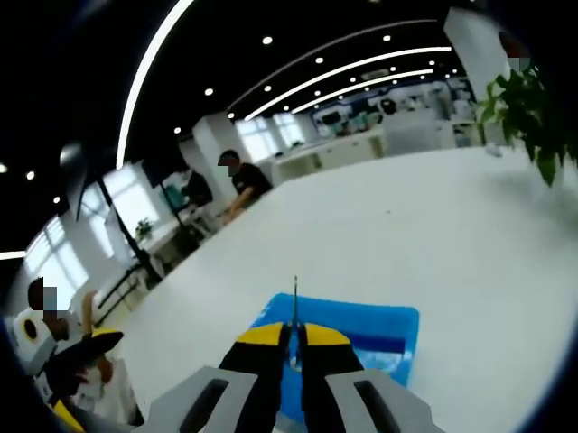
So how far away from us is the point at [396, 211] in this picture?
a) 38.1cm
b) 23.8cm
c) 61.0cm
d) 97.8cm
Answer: a
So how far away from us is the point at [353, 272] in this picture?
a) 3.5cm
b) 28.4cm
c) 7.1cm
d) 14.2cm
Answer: b
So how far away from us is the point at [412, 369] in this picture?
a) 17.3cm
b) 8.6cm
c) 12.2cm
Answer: c
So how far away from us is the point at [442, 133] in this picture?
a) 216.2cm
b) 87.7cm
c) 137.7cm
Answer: b
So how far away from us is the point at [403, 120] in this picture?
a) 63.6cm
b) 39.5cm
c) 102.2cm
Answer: c
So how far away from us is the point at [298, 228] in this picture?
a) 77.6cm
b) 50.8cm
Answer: b
